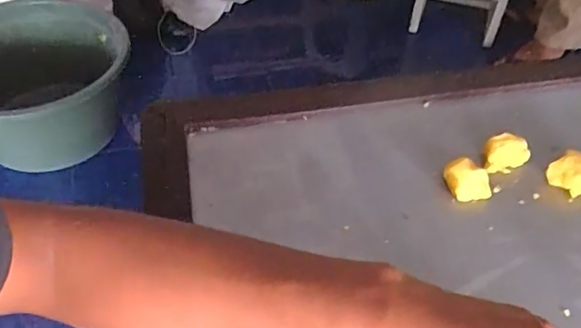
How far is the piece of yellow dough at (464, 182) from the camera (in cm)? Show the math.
Endpoints: (443, 177), (489, 177)
Physical size ≈ 3.8 cm
Apparent size = 489 - 443 = 46 px
Focal length ≈ 530 px
Depth = focal length · physical size / apparent size = 530 · 3.8 / 46 = 43.8 cm
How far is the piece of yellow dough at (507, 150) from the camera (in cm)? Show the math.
Endpoints: (483, 152), (530, 152)
Physical size ≈ 4.1 cm
Apparent size = 530 - 483 = 47 px
Depth = focal length · physical size / apparent size = 530 · 4.1 / 47 = 46.2 cm
